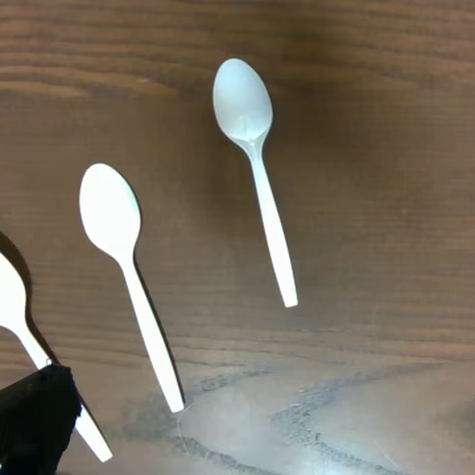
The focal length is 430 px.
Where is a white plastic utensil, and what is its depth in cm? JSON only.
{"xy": [239, 93], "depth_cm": 28.3}
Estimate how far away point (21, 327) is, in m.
0.275
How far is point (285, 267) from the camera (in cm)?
27.9
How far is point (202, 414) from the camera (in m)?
0.274
